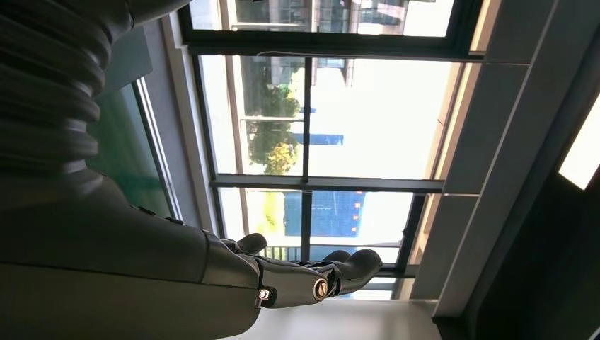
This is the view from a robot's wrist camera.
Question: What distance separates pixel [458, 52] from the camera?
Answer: 2.663 m

